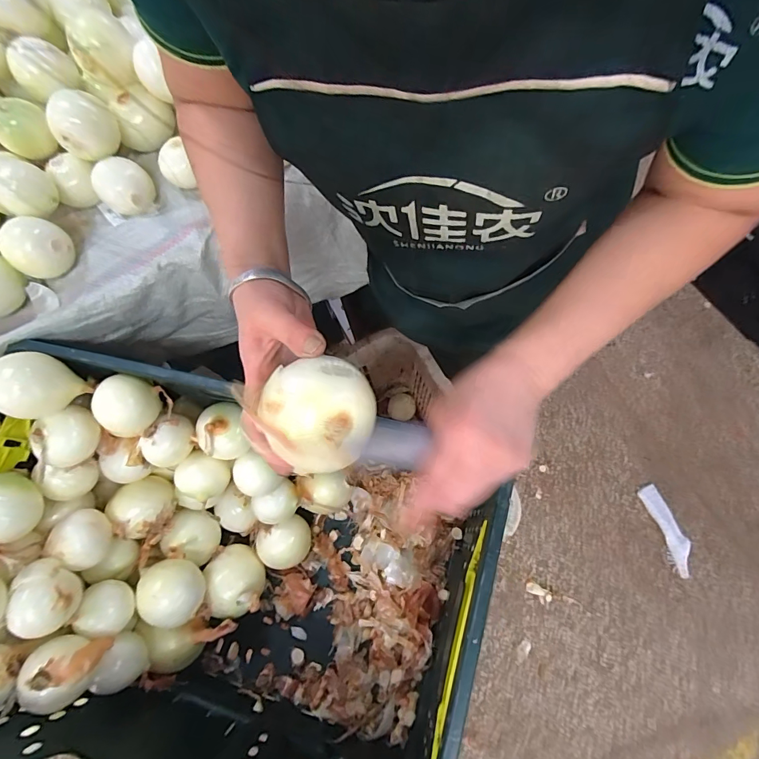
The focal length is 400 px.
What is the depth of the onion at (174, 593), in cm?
54.9
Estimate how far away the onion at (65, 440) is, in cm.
48.3
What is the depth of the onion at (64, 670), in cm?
44.8
